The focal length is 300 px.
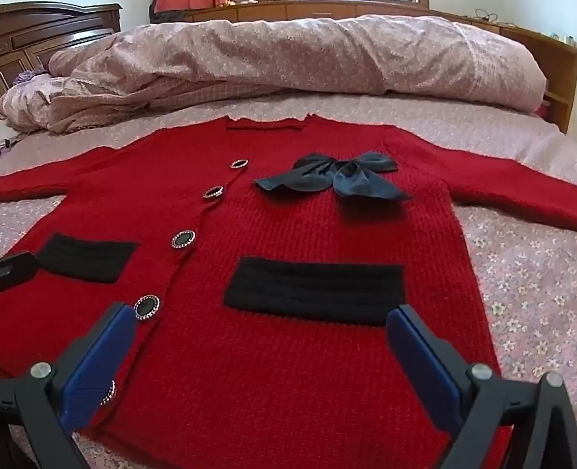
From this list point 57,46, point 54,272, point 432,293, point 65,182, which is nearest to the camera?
point 432,293

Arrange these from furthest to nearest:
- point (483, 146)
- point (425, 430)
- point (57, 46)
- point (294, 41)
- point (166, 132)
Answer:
point (57, 46) > point (294, 41) > point (166, 132) > point (483, 146) > point (425, 430)

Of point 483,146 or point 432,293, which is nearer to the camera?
point 432,293

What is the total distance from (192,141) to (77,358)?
0.400 metres

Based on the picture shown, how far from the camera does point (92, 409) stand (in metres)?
0.064

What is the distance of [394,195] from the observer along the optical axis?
242 mm

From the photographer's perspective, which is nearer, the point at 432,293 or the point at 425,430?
the point at 425,430

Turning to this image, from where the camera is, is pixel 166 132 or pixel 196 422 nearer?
pixel 196 422

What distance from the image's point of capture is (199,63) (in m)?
0.508

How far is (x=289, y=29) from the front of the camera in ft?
1.655

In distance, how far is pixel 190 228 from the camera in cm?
24.5

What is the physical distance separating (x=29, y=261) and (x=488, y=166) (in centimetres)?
45.4

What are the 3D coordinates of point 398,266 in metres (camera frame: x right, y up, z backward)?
(0.077, -0.023, -0.201)

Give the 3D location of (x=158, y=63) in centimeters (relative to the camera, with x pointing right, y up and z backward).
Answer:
(-27.1, 36.5, -52.5)

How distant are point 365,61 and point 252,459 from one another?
63.0 cm

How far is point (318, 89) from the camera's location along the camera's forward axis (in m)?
0.565

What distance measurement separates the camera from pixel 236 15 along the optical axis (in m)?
1.858

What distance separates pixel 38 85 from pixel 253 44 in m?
0.798

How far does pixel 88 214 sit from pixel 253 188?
183 millimetres

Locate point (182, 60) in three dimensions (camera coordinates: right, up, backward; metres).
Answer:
(-0.211, 0.356, -0.513)

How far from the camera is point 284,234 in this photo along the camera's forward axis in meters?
0.237

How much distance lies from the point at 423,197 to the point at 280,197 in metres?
0.134

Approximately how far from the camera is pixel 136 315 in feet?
0.578
